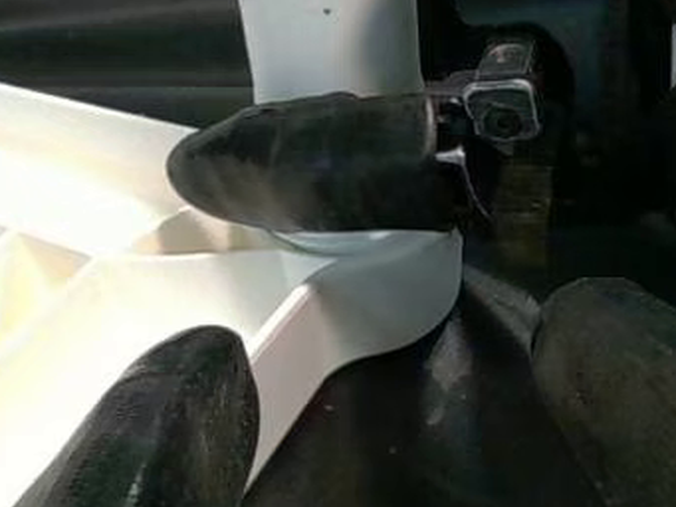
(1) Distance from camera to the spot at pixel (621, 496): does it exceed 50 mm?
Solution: Yes.
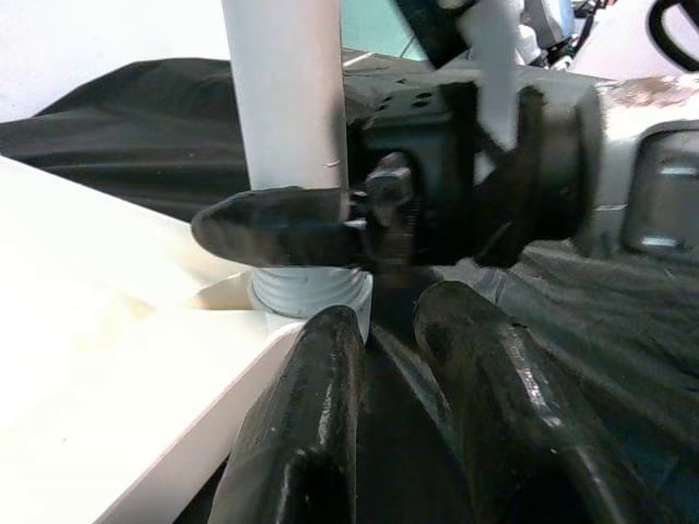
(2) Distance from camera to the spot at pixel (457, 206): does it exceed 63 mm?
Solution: Yes.
